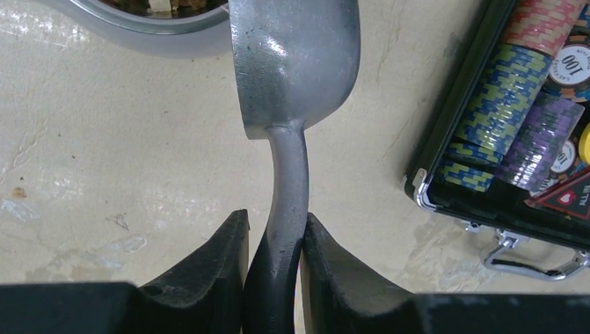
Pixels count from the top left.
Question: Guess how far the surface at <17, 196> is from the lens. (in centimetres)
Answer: 24.4

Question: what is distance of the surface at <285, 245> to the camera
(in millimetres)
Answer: 112

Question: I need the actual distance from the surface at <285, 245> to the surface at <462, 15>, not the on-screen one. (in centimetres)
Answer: 24.3

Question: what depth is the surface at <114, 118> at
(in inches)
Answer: 9.6

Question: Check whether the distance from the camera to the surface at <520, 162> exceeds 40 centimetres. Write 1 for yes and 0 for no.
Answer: 0

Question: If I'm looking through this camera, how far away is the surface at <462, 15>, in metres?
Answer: 0.277

